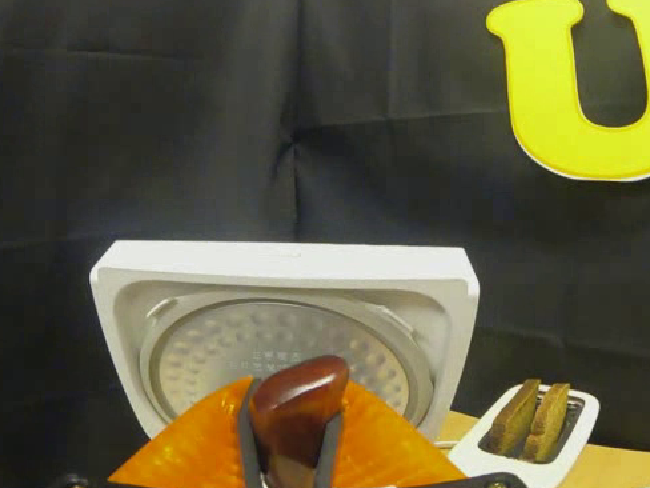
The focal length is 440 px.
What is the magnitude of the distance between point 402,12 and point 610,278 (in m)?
0.627

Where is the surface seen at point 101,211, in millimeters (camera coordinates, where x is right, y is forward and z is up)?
(-385, 667, 56)

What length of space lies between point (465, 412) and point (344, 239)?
438 mm

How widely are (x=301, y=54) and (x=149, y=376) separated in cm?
87.1

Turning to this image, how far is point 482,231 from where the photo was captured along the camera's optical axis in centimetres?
62.4

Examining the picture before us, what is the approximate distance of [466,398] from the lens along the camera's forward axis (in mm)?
657

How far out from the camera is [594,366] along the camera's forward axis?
0.496 m

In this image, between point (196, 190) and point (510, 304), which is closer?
point (510, 304)

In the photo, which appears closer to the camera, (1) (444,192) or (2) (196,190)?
(1) (444,192)

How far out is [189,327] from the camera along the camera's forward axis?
0.242 metres

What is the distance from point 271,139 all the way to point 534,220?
1.817 ft

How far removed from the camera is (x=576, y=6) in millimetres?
451

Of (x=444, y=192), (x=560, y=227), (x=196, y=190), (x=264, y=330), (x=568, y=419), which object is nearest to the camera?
(x=264, y=330)

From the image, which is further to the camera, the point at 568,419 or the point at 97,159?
the point at 97,159

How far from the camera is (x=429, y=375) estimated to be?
0.253m

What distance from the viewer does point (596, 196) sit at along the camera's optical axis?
1.608ft

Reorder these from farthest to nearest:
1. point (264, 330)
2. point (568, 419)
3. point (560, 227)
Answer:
1. point (560, 227)
2. point (568, 419)
3. point (264, 330)

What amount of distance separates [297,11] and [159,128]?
48.6 cm

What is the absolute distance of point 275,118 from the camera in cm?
86.0

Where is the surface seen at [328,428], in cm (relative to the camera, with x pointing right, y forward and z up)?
(0.3, 13.1, -7.0)

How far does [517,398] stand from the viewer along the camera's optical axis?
0.382 m

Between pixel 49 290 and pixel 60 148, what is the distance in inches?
10.92

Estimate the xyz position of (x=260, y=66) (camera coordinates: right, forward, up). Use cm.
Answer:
(-13.3, 82.8, 42.7)
